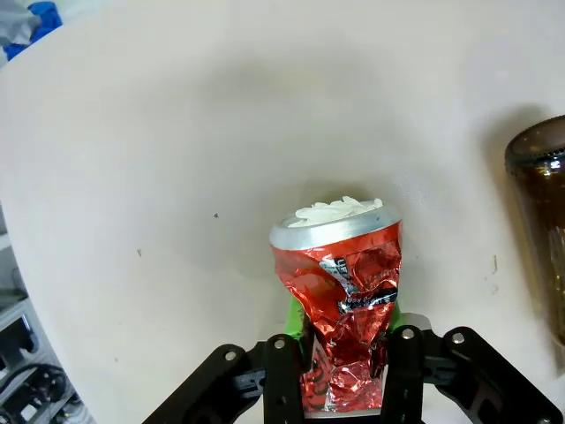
From the viewpoint of this photo, the red can at (340, 275) is 0.102 meters away.
Depth-wise, of point (82, 228) and point (296, 268), the nearer is point (296, 268).
From the lens, point (253, 22) is about 0.129 meters away.
Looking through the camera, point (237, 200) is about 0.152 meters away.
